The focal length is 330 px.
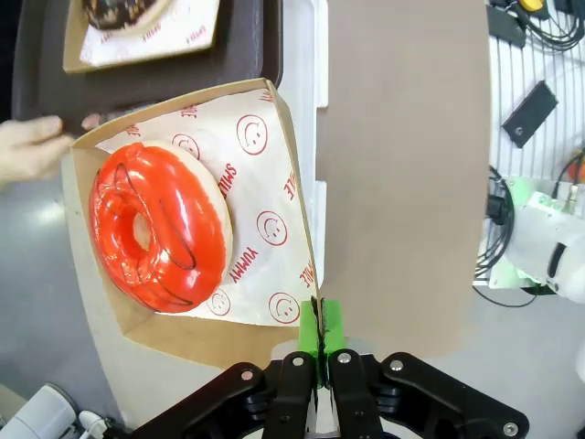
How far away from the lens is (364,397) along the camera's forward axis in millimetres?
81

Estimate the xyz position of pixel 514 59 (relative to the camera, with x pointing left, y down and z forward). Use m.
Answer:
(-0.441, -0.324, 0.493)

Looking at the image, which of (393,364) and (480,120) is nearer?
(393,364)

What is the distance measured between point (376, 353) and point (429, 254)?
196 millimetres

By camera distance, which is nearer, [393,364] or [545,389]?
[393,364]

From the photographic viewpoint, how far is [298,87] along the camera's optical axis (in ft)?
1.390

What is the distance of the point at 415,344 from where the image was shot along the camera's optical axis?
515mm

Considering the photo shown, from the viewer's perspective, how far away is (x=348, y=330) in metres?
0.522

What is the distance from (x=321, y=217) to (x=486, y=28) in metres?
0.383

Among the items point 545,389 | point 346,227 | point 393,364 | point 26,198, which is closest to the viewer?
point 393,364

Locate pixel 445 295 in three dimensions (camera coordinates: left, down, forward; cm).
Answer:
(-24.8, 11.6, 48.6)

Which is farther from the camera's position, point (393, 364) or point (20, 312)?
point (20, 312)

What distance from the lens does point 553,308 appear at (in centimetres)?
75.3

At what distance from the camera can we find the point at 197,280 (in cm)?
14.0

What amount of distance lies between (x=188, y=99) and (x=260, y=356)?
132mm

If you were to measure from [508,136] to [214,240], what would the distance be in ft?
2.062

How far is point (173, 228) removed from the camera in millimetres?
132

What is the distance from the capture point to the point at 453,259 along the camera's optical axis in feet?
1.536

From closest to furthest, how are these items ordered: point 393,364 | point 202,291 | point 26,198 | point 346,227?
point 393,364 → point 202,291 → point 346,227 → point 26,198

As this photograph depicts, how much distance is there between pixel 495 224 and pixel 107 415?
279.6 cm

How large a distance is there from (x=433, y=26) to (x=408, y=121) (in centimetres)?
15.1

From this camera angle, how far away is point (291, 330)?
17.1cm

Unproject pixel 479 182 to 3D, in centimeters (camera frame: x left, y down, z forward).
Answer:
(-27.7, -6.0, 43.3)
